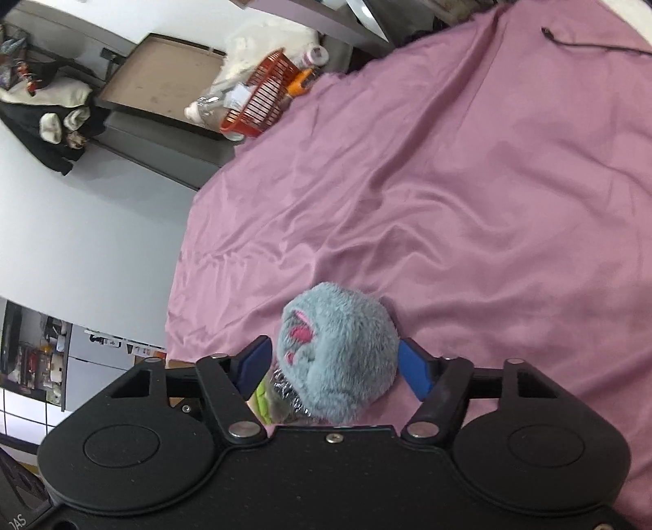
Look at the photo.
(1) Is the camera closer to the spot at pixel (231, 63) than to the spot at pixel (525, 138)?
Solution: no
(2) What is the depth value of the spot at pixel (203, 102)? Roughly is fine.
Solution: 64 cm
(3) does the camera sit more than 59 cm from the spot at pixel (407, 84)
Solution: no
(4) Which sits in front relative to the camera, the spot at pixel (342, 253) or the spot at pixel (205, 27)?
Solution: the spot at pixel (342, 253)
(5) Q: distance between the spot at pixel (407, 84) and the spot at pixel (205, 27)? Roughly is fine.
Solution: 84 cm
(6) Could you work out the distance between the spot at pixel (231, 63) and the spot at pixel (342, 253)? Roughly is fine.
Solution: 76 cm
